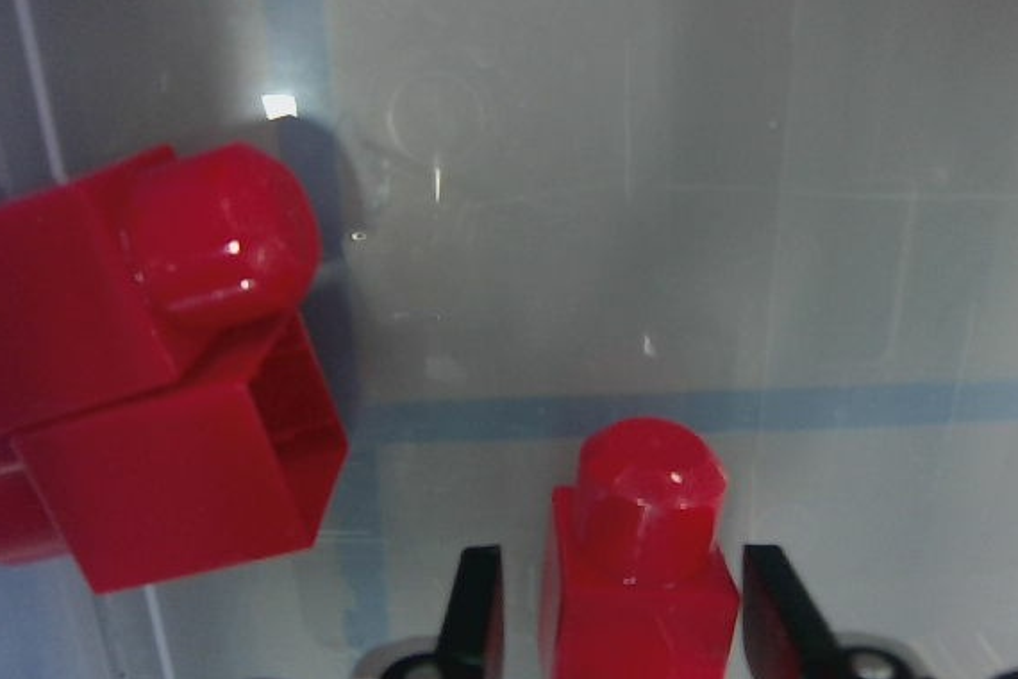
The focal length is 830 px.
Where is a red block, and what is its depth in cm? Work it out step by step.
Location: (165, 440)
Opposite edges: (118, 165), (174, 576)
Size in the image = √((174 − 118)² + (576 − 165)²) = 415 px
Actual size ≈ 6.4 cm
Depth = focal length × actual size ÷ size in the image = 830 × 6.4 ÷ 415 = 12.8 cm
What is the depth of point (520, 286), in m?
0.159
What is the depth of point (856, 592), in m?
0.191
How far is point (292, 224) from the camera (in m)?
0.126
